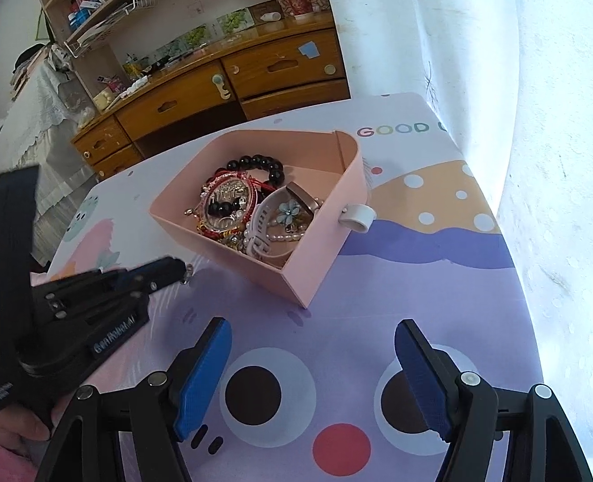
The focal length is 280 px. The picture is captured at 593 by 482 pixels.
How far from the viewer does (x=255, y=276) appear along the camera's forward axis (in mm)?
189

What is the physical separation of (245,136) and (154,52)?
1393 millimetres

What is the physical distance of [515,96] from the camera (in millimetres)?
108

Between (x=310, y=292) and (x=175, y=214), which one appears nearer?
(x=310, y=292)

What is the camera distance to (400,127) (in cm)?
28.0

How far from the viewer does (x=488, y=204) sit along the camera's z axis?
0.619 feet

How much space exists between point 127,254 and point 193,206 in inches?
4.01

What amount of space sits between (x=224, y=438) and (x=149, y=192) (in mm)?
330

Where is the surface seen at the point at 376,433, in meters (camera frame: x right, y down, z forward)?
(0.044, 0.109, 0.124)

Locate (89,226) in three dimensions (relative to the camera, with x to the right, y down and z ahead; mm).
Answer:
(-351, -30, 369)

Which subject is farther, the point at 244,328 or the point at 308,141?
the point at 308,141

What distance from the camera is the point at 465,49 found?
15.0 centimetres

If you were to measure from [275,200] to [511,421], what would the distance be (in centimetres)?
20.9

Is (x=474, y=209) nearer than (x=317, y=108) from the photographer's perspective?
Yes

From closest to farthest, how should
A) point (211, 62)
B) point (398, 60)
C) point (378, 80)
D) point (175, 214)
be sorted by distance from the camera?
point (175, 214) < point (398, 60) < point (378, 80) < point (211, 62)

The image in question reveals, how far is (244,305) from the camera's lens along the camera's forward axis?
0.656 ft

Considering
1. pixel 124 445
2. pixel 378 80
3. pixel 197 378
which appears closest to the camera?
pixel 197 378

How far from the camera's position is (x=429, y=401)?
6.9 cm

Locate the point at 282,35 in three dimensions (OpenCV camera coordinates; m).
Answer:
(-0.047, -0.564, 0.601)

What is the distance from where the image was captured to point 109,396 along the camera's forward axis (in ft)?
0.21

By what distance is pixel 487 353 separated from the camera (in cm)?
12.8

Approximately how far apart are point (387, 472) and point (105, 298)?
18.8 centimetres

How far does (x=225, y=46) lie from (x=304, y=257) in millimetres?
827
